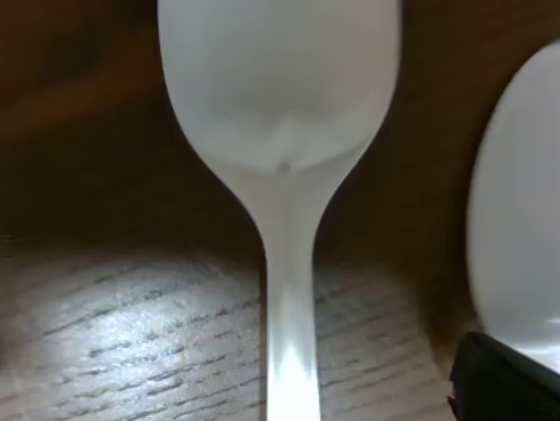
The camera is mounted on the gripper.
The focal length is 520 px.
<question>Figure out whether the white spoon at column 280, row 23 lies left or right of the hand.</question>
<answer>Right.</answer>
